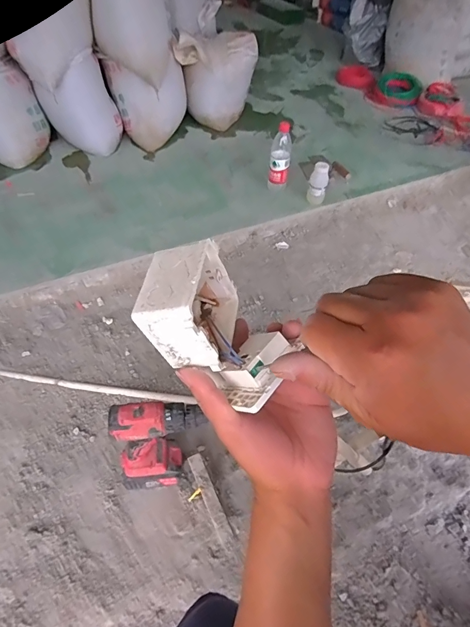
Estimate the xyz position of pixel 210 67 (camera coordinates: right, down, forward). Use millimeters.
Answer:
(-93, -937, 1465)

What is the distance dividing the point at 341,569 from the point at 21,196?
1.33 metres

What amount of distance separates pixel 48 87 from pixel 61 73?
0.06m

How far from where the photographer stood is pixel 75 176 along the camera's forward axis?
1.35 meters

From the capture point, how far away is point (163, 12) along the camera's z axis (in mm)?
1242

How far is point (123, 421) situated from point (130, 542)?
277 millimetres

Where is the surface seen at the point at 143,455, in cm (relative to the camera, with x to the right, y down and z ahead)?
(-17.0, 26.3, 71.2)

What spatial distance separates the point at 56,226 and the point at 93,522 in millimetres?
831

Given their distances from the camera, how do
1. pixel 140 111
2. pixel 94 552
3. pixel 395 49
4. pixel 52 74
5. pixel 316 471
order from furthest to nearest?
pixel 395 49
pixel 140 111
pixel 52 74
pixel 94 552
pixel 316 471

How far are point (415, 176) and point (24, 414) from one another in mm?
1499

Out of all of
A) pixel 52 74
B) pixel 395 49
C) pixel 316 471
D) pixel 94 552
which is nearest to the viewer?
pixel 316 471

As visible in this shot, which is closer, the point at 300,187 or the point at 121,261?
the point at 121,261

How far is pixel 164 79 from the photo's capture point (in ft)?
4.47

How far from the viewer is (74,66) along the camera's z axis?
1.26 m

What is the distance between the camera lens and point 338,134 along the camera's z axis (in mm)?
1683

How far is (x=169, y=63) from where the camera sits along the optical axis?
136.9 centimetres

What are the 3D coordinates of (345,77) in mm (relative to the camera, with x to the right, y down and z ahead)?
(598, -1282, 2087)

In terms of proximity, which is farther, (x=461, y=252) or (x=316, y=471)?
(x=461, y=252)

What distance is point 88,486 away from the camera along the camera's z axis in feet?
2.49

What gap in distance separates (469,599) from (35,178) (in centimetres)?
158.9

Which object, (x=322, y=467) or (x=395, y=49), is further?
(x=395, y=49)

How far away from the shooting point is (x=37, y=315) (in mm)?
1010

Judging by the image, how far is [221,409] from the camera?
0.30 m
